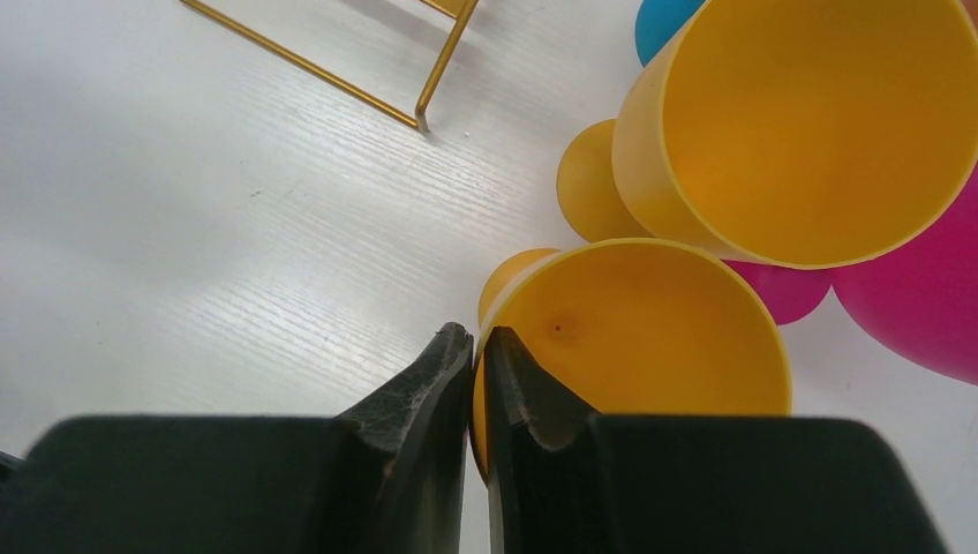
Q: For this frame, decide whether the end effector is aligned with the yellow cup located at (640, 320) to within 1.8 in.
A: no
